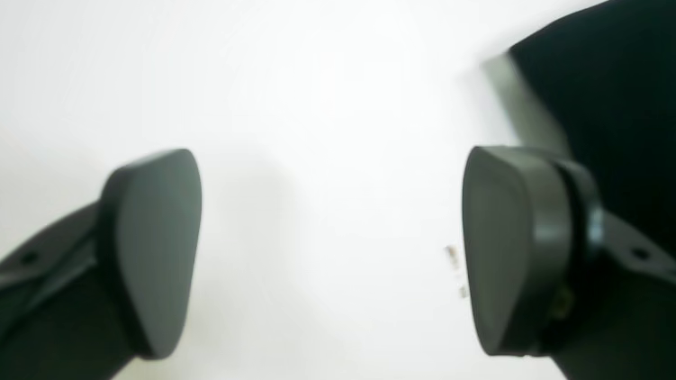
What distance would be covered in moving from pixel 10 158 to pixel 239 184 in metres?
0.142

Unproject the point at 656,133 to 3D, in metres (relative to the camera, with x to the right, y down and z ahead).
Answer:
(0.123, -0.022, 0.187)

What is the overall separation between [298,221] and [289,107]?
0.185ft

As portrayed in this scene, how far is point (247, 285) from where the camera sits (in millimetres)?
229

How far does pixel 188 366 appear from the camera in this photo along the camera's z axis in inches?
9.03

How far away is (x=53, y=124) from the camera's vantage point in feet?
0.903

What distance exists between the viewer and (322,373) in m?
0.211

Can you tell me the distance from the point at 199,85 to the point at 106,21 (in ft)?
0.253

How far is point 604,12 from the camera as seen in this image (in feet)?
0.660

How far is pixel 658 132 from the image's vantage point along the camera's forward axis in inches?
7.36

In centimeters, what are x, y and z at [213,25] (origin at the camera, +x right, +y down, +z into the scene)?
(-6.5, -8.6, 26.1)

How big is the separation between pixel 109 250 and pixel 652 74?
0.669ft

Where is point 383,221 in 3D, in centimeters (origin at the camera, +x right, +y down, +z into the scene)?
(2.0, 1.4, 21.7)

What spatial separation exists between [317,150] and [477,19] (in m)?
0.094

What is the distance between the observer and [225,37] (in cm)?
25.8

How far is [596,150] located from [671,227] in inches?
1.54

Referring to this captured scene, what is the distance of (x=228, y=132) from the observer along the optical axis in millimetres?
247

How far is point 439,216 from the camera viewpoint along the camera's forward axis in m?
0.210
